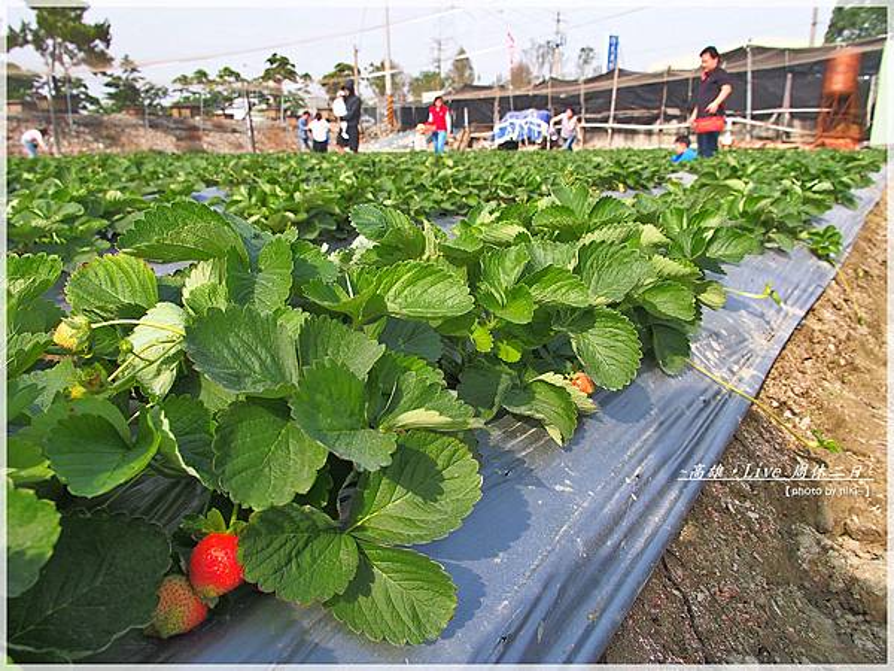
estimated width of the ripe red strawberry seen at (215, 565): 2.8 centimeters
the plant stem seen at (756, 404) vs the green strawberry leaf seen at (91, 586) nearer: the green strawberry leaf
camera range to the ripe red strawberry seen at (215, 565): 46.3 centimeters
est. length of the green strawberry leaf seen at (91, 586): 9.7 centimeters
